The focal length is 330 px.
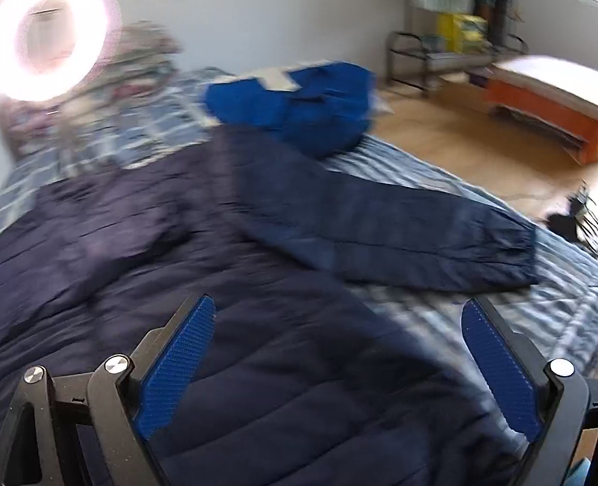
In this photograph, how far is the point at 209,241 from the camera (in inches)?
15.77

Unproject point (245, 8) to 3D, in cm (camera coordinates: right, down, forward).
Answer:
(-31.4, -119.5, 136.5)

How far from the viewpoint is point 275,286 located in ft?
1.105

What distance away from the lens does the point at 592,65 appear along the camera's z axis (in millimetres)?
1565

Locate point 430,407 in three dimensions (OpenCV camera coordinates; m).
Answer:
(0.101, 0.137, 0.225)

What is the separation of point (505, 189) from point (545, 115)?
596 mm

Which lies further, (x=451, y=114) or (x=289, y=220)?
(x=451, y=114)

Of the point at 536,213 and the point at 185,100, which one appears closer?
the point at 536,213

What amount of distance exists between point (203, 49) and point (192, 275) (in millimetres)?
1497

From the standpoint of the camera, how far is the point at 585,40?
59.08 inches

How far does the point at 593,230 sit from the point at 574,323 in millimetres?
796

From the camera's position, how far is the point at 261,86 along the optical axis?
0.561 m

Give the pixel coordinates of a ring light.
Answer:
(49, 36)

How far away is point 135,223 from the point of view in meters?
0.459

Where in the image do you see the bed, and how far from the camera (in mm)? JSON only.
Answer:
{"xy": [563, 297], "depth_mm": 290}

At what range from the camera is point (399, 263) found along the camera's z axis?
0.355m

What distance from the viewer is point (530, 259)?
331mm

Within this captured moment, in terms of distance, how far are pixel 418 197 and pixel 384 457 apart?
1.140 ft

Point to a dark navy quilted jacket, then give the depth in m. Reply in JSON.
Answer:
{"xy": [173, 297], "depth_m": 0.341}
